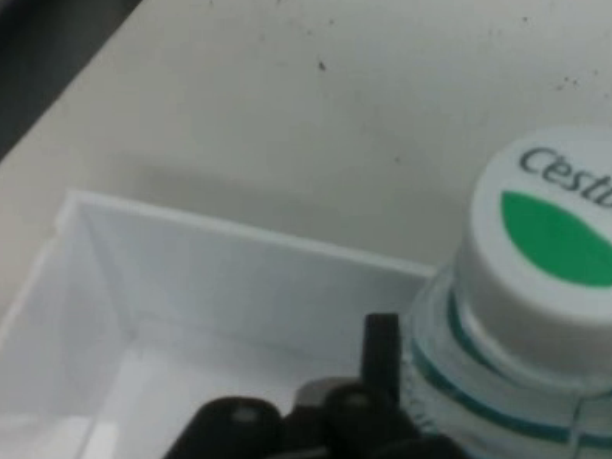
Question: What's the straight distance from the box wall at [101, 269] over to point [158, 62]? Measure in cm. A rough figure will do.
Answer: Approx. 13 centimetres

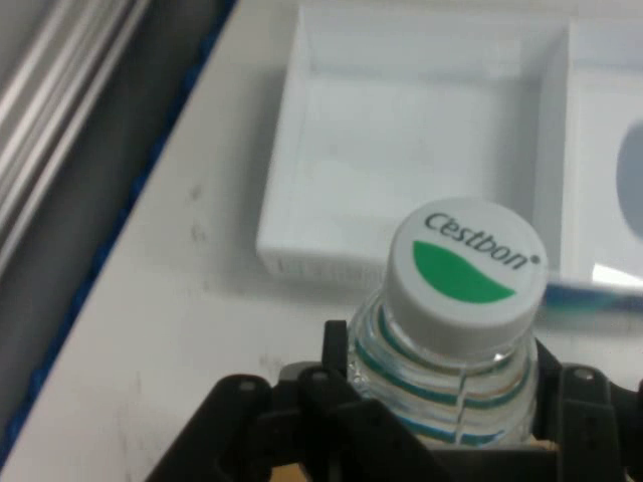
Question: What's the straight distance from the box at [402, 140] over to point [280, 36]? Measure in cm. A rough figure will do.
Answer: Approx. 15 centimetres

